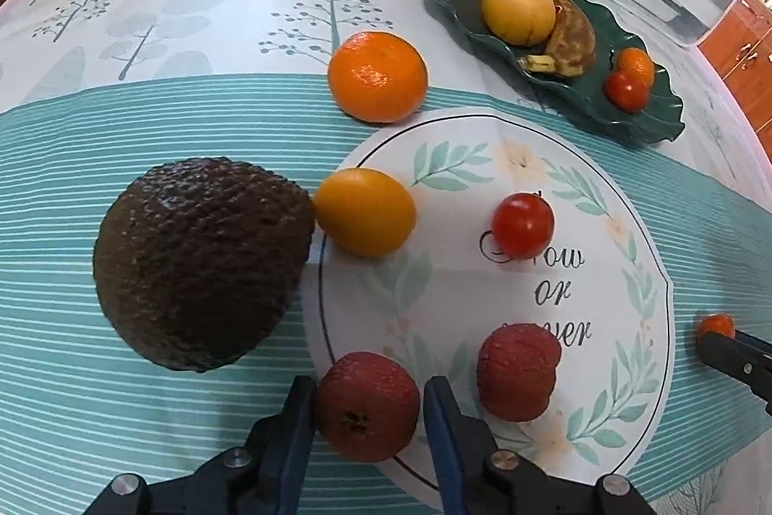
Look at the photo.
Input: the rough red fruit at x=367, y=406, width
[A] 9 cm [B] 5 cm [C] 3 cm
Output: C
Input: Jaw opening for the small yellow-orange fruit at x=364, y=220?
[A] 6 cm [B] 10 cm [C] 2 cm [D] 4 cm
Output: D
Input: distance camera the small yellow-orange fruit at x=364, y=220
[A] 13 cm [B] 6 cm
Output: A
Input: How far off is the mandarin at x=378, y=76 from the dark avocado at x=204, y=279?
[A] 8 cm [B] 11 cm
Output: B
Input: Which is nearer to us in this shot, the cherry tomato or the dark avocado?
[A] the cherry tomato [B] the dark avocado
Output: B
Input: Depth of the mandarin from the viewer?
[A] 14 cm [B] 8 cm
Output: A
